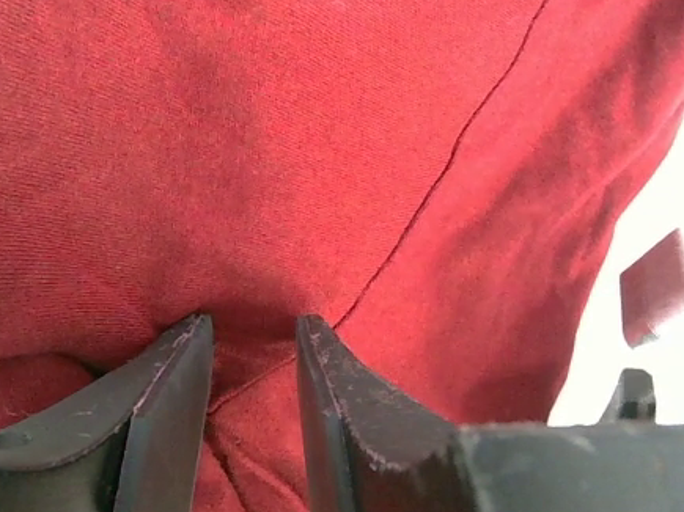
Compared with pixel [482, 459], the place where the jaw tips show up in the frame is higher.
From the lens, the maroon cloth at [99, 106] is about 4.4in away.
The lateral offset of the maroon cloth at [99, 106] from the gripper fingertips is 1.0in left.
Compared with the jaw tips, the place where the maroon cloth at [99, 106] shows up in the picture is higher.
